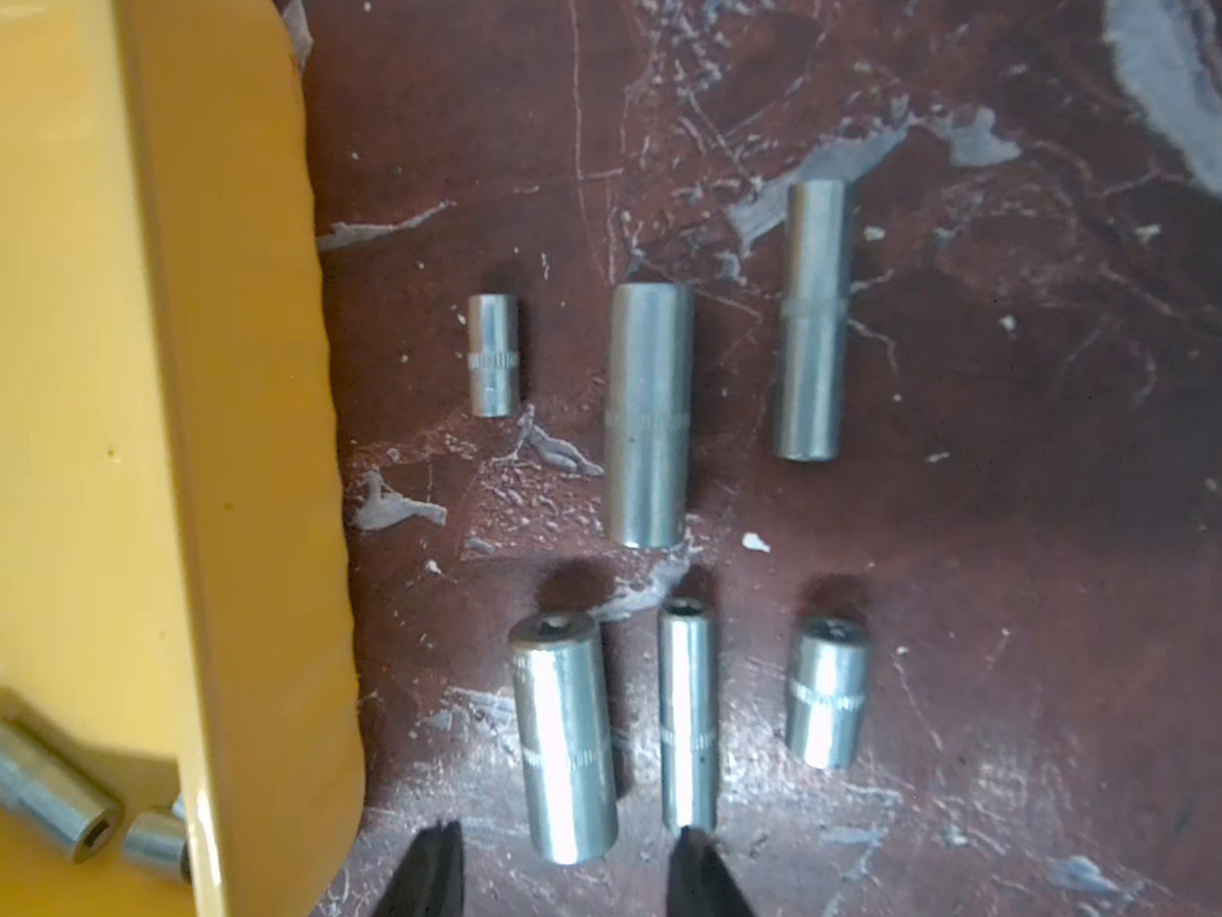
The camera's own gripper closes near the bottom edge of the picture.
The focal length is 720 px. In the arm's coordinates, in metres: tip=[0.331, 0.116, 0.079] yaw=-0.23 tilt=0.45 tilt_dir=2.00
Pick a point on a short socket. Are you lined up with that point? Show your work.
Short socket: at (830, 650)
Where the gripper would land: (647, 664)
Error right in the picture ~ 0.037 m
Error up in the picture ~ 0.012 m
Picture right, in the arm's axes = (cos(yaw), sin(yaw)) = (cos(-0.23), sin(-0.23)) = (0.974, -0.228)
Picture up, in the arm's axes = (-sin(yaw), cos(yaw)) = (0.228, 0.974)
Move = error right * picture right + error up * picture up = 0.037 * (0.974, -0.228) + 0.012 * (0.228, 0.974) = (0.039, 0.003) m
Target = tip + move = (0.331, 0.116) + (0.039, 0.003) = (0.370, 0.119) m
Length of the move = sqrt(0.039**2 + 0.003**2) = 0.039 m
Lined up (within 0.02 m)? 0.039 >= 0.02, so no
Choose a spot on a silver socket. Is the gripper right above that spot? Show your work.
Silver socket: at (555, 642)
Where the gripper would land: (647, 664)
Error right in the picture ~ -0.017 m
Error up in the picture ~ 0.009 m
Picture right, in the arm's axes = (cos(yaw), sin(yaw)) = (cos(-0.23), sin(-0.23)) = (0.974, -0.228)
Picture up, in the arm's axes = (-sin(yaw), cos(yaw)) = (0.228, 0.974)
Move = error right * picture right + error up * picture up = -0.017 * (0.974, -0.228) + 0.009 * (0.228, 0.974) = (-0.015, 0.013) m
Target = tip + move = (0.331, 0.116) + (-0.015, 0.013) = (0.316, 0.129) m
Length of the move = sqrt((-0.015)**2 + 0.013**2) = 0.01985 m
Lined up (within 0.02 m)? 0.01985 < 0.02, so yes
